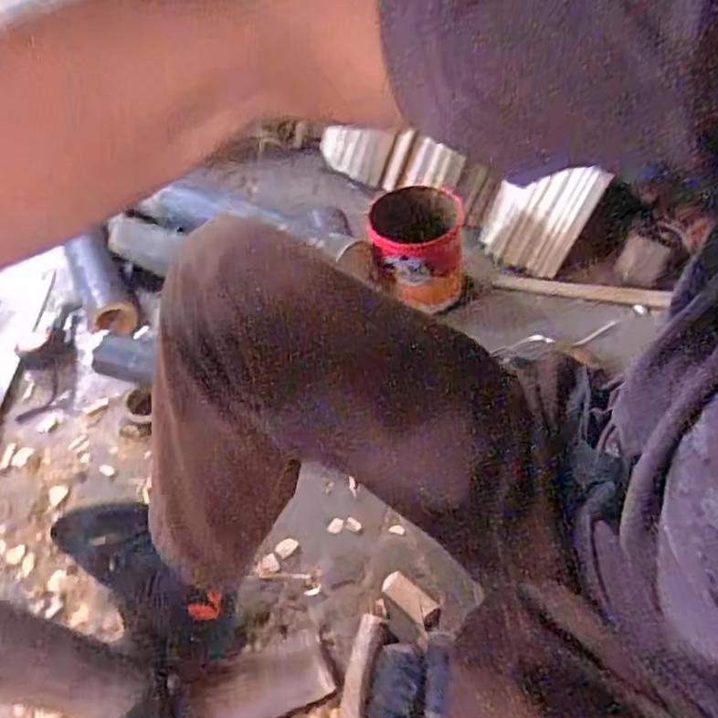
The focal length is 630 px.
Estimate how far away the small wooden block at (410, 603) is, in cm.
73.4
